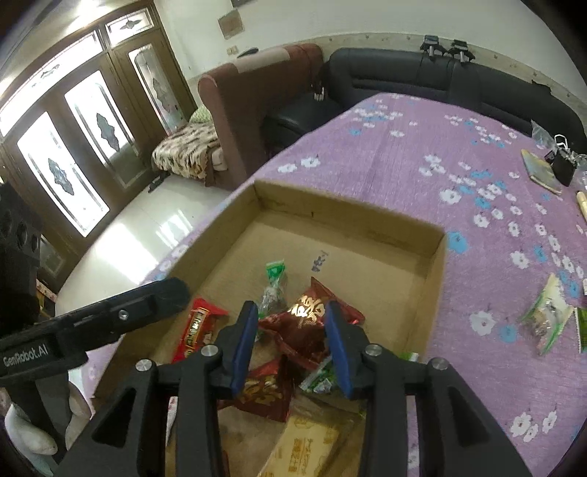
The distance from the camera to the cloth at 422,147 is 28.3 cm.
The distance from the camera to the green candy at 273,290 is 17.0 cm.
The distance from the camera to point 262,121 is 116.5 cm.
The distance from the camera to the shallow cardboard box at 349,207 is 19.2 cm.
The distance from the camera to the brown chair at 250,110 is 106.6 cm.
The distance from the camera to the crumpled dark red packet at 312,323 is 13.4 cm.
